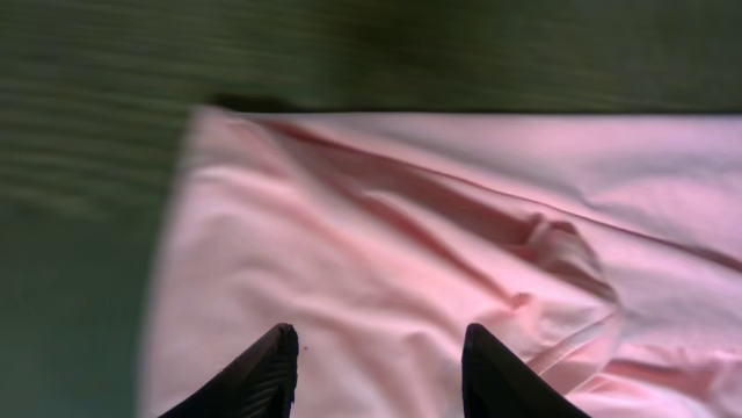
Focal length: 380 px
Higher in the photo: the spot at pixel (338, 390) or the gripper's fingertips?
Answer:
the gripper's fingertips
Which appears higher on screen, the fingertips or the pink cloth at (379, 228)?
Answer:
the pink cloth at (379, 228)
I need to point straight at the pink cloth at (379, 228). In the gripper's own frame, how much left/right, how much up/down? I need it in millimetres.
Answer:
right 4 and down 36
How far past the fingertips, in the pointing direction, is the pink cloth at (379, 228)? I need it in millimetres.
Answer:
126
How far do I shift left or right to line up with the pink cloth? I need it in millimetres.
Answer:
right 4
